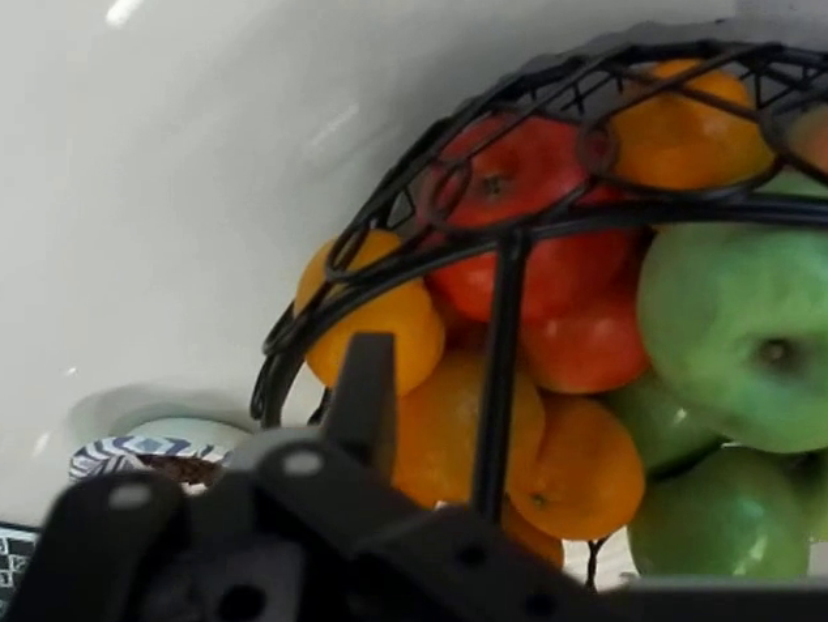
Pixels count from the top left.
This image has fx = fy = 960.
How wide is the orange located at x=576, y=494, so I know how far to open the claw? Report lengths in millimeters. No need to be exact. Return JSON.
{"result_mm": 44}
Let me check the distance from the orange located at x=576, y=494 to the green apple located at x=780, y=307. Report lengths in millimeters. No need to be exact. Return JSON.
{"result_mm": 147}
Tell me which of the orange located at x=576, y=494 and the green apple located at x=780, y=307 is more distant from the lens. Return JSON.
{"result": "orange"}
